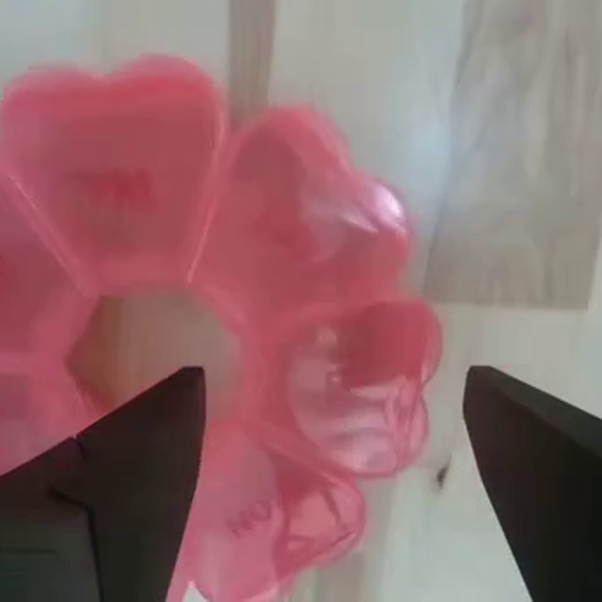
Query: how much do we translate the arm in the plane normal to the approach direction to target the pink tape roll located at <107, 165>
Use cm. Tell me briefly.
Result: 4.5 centimetres to the left and 3.9 centimetres up, roughly.
